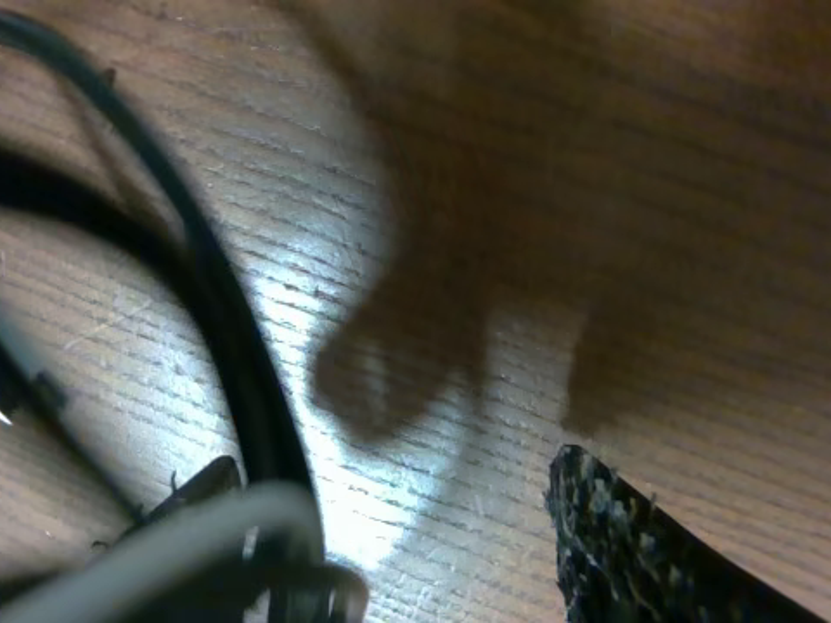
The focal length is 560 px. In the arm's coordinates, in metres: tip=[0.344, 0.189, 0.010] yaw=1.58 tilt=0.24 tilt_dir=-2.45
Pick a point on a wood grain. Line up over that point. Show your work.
Wood grain: pixel (580, 215)
Where the gripper would land: (399, 455)
Error right in the image ≈ 0.030 m
Error up in the image ≈ 0.049 m
Image right, in the arm's axes = (cos(yaw), sin(yaw)) = (cos(1.58), sin(1.58)) = (-0.009, 1.000)
Image up, in the arm's axes = (-sin(yaw), cos(yaw)) = (-1.000, -0.009)
Move = error right × image right + error up × image up = 0.030 × (-0.009, 1.000) + 0.049 × (-1.000, -0.009) = (-0.049, 0.030) m
Target = tip + move = (0.344, 0.189) + (-0.049, 0.030) = (0.295, 0.219) m
Length of the move = √((-0.049)² + 0.030²) = 0.057 m
Lined up before the move (within 0.02 m)? 0.057 ≥ 0.02, so no
